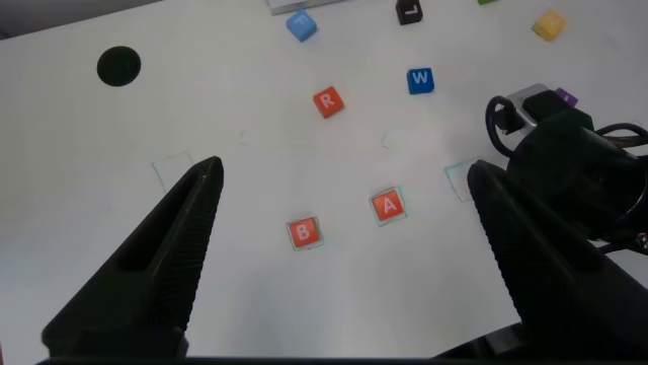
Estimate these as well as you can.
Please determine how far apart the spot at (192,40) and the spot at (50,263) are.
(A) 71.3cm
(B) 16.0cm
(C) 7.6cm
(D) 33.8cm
D
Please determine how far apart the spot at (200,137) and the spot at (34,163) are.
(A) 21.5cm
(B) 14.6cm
A
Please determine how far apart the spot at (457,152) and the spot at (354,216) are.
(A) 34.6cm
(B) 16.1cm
B
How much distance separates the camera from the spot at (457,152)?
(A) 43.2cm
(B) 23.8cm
A
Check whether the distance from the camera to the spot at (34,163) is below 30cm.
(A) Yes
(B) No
B
